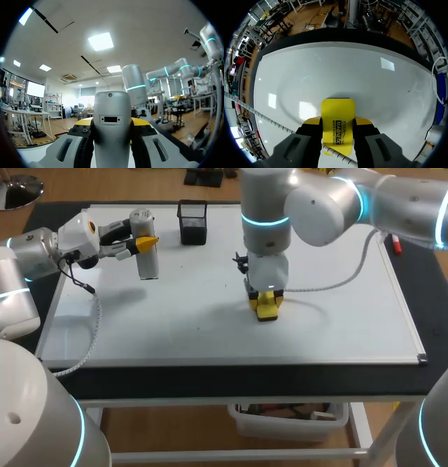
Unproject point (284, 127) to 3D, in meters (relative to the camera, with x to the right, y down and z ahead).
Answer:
(-0.132, 0.104, 0.127)

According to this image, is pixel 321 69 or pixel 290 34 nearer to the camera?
pixel 321 69

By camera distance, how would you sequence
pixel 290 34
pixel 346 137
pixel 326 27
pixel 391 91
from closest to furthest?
pixel 346 137 → pixel 391 91 → pixel 326 27 → pixel 290 34

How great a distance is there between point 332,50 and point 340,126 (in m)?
0.142

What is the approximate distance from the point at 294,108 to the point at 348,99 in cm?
11.5

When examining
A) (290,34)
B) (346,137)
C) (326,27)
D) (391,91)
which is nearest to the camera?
(346,137)

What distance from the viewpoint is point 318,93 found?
0.133 m

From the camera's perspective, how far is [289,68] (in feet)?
0.477

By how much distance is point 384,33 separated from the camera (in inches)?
27.15

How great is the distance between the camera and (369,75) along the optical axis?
0.130 metres

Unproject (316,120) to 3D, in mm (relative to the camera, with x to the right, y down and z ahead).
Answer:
(-27, 44, 84)

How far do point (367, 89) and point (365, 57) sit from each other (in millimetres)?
65

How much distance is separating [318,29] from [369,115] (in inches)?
9.90

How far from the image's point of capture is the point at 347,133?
0.290 ft

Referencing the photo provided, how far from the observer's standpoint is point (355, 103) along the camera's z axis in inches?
4.96

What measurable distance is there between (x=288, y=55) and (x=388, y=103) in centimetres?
26.2

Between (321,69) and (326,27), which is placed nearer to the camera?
(321,69)

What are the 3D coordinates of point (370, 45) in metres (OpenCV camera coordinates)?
(0.076, -0.093, 0.139)

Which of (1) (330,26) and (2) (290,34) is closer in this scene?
(1) (330,26)

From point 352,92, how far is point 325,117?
0.207 ft

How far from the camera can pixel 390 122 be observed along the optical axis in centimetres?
11.4

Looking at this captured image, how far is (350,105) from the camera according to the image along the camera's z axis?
0.098 meters

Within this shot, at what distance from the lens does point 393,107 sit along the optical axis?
0.118m
